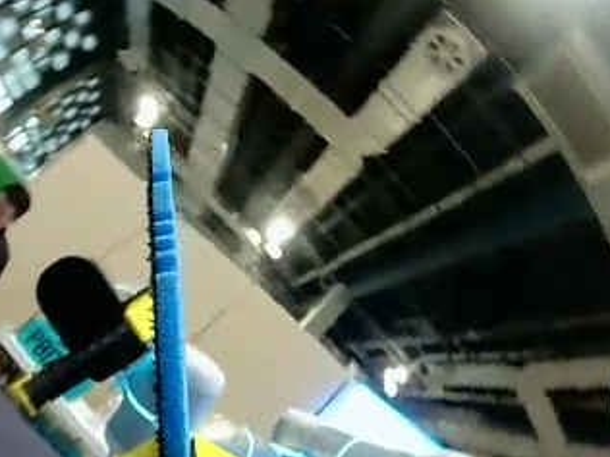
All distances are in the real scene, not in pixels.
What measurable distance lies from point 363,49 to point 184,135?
4434 millimetres

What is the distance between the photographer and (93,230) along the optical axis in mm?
2340

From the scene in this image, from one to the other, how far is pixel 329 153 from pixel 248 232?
9.534 feet

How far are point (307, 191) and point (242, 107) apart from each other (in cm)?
182.9

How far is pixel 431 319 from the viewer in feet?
22.496

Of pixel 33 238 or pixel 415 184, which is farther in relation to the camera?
pixel 415 184

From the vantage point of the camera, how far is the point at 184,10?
5.988 m

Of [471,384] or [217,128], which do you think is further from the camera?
[217,128]

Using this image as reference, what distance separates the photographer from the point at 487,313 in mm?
5849

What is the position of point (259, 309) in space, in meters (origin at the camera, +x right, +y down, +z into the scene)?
(-0.264, 0.479, 2.379)

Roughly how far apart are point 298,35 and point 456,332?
5237mm

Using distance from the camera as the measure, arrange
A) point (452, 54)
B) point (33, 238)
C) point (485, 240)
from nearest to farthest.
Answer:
point (33, 238) → point (452, 54) → point (485, 240)

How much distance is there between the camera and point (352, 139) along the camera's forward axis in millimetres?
5822

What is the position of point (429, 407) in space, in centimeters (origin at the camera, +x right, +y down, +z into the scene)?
(248.1, 310.8, 680.2)

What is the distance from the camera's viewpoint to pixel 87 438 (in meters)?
1.373

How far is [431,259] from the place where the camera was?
5995 mm

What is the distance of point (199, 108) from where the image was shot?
24.131 ft

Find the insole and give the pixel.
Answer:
(166, 315)
